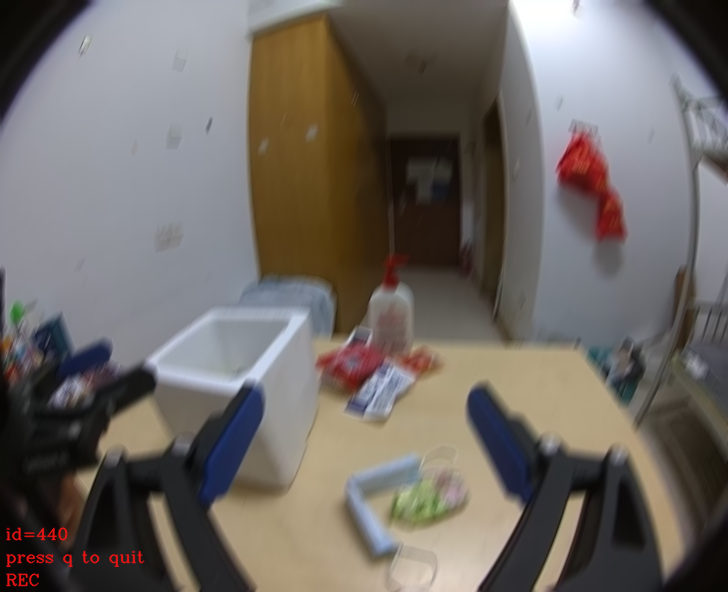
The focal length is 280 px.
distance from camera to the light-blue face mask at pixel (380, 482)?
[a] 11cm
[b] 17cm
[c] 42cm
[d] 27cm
d
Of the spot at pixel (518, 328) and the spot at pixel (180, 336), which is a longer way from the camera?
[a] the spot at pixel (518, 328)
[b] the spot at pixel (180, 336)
a
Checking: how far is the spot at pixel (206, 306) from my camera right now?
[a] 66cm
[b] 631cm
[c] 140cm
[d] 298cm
c
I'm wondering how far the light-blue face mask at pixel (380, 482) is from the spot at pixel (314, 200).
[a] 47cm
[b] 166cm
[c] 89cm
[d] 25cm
b
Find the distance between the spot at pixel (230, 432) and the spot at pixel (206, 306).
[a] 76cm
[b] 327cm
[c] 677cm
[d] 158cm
d
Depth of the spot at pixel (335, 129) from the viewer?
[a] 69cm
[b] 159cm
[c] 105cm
b
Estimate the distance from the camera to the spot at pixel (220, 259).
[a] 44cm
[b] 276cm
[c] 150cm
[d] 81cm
c
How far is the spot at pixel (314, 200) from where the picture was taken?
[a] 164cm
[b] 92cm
a
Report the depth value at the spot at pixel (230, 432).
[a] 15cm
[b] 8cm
b
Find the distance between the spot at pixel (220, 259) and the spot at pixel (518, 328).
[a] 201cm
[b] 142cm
a
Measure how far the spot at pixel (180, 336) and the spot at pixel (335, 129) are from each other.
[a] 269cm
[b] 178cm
b
